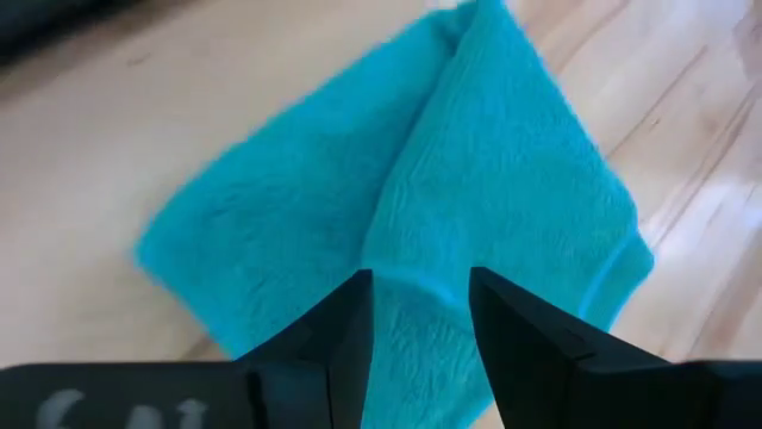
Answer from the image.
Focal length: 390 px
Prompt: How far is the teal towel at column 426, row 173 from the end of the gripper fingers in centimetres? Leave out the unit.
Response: 5.1

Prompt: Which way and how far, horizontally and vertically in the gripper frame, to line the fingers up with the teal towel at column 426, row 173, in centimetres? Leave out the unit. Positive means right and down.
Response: 0.6, -2.2

